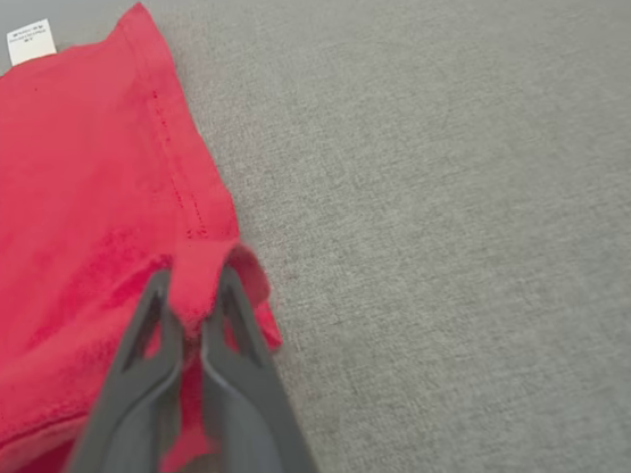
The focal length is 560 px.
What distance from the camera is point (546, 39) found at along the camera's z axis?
234 mm

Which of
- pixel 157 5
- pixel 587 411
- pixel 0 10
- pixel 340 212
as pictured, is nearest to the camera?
pixel 587 411

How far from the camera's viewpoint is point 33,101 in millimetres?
244

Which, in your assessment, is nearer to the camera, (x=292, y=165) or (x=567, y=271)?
(x=567, y=271)

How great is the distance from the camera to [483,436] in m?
0.144

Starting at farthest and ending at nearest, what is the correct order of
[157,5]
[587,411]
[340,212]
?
[157,5], [340,212], [587,411]

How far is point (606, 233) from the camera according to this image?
176 mm

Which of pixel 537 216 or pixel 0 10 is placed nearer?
pixel 537 216

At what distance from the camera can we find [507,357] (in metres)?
0.155

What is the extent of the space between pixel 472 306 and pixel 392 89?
97 mm

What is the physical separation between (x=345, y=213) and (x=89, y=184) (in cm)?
9.5

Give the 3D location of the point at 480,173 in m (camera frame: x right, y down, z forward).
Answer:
(0.051, -0.020, 0.194)

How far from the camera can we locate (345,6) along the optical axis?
0.888ft

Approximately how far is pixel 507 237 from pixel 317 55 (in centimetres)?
11.6

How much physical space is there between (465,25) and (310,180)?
4.00 inches

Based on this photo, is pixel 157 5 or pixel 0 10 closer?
pixel 157 5

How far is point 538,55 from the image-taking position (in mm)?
228

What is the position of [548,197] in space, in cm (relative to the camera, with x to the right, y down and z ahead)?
(6.7, -1.2, 18.6)

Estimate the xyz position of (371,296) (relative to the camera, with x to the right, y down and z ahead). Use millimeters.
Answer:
(15, 17, 168)

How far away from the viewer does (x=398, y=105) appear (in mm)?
218

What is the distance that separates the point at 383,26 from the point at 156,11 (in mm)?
133

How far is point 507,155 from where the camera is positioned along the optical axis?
0.197m

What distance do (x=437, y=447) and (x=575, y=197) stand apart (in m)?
0.088
